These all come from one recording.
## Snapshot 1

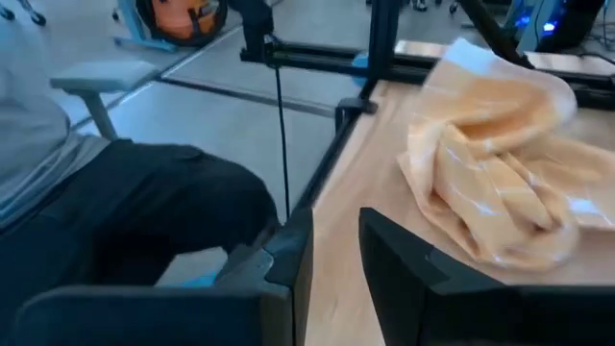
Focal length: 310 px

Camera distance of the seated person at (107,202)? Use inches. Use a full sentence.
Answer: The distance between the lens and the seated person at (107,202) is 15.5 in.
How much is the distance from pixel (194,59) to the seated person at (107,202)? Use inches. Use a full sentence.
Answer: The Euclidean distance from pixel (194,59) to the seated person at (107,202) measures 86.4 in.
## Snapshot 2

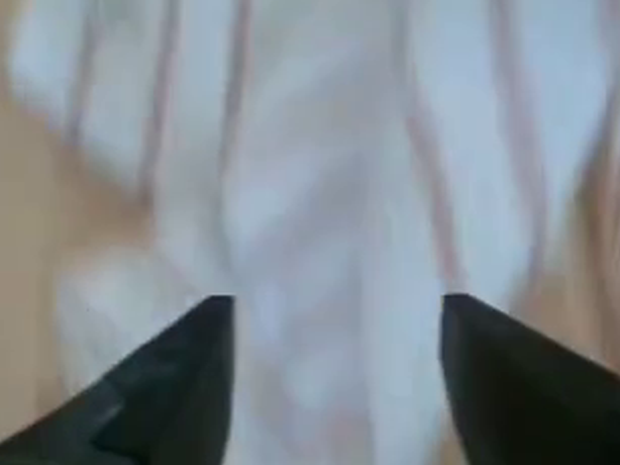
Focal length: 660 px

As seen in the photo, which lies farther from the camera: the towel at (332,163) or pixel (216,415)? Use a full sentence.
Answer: Comparing how far the towel at (332,163) and pixel (216,415) are from the camera, the farther is the towel at (332,163).
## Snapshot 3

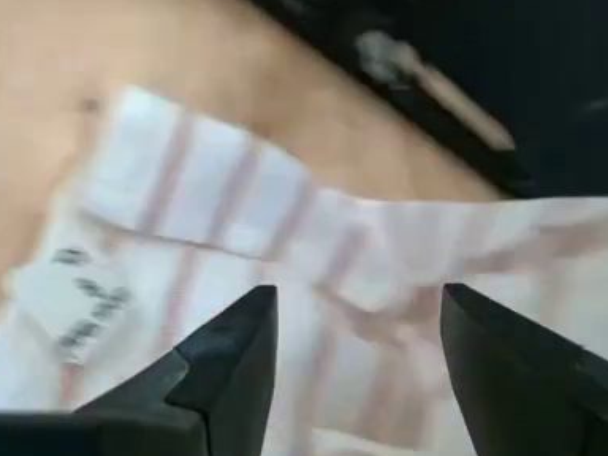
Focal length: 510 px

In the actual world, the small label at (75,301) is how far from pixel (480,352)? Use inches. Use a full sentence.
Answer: Going straight from the small label at (75,301) to pixel (480,352) covers 6.3 in.
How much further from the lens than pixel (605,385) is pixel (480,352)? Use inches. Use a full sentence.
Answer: The distance from the camera to pixel (480,352) exceeds that to pixel (605,385) by 0.9 in.
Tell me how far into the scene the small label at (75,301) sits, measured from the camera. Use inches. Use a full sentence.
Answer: In this image, the depth of the small label at (75,301) is roughly 7.6 in.
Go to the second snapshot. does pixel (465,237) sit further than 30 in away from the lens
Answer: nope
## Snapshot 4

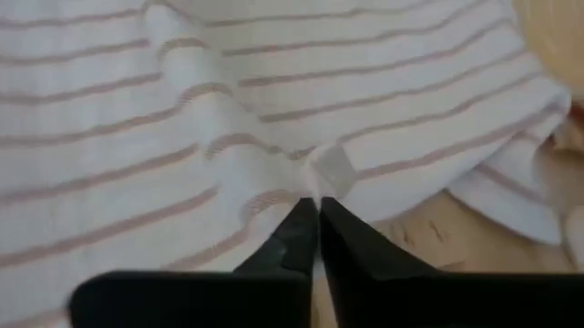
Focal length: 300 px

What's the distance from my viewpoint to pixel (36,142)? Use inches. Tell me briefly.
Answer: Looking through the camera, pixel (36,142) is about 7.1 in away.
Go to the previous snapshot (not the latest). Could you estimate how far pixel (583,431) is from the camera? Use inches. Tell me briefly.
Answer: Pixel (583,431) is at a depth of 2.4 in.
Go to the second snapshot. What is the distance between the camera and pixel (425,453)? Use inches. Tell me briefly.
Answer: Pixel (425,453) appears at a camera distance of 11.4 in.
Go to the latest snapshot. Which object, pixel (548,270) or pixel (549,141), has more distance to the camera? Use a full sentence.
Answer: Between pixel (548,270) and pixel (549,141), the object deeper in the scene is pixel (549,141).
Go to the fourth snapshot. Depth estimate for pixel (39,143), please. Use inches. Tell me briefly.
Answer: The distance between the lens and pixel (39,143) is 7.1 in.
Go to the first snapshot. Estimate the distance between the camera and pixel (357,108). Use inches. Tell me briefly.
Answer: From the lens, pixel (357,108) is about 18.4 in away.
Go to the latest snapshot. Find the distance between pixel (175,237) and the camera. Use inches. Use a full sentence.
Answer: From where the picture was taken, pixel (175,237) is about 6.7 in away.
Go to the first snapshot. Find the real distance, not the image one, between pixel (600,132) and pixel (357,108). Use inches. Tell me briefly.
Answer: The Euclidean distance from pixel (600,132) to pixel (357,108) measures 12.5 in.
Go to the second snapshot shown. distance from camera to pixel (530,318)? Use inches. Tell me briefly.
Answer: The distance from the camera to pixel (530,318) is 13.2 in.
